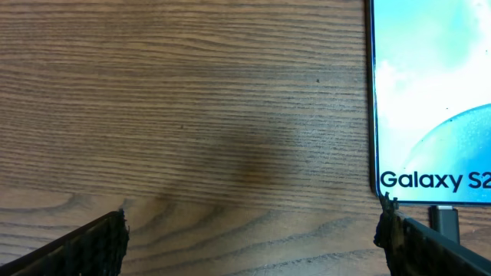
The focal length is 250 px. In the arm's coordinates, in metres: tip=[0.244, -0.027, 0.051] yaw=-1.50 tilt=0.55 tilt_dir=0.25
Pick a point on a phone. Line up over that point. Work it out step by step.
Phone: pixel (428, 34)
Going straight down, the gripper lands at: (255, 200)
Error right in the image ≈ 0.101 m
Error up in the image ≈ 0.098 m
Image right, in the arm's axes = (cos(yaw), sin(yaw)) = (cos(-1.50), sin(-1.50)) = (0.071, -0.997)
Image up, in the arm's axes = (-sin(yaw), cos(yaw)) = (0.997, 0.071)
Move = error right × image right + error up × image up = 0.101 × (0.071, -0.997) + 0.098 × (0.997, 0.071) = (0.105, -0.094) m
New position = tip + move = (0.244, -0.027) + (0.105, -0.094) = (0.349, -0.121) m
Distance to move = √(0.105² + (-0.094)²) = 0.141 m
Lined up before moving (within 0.02 m)? 0.141 ≥ 0.02, so no
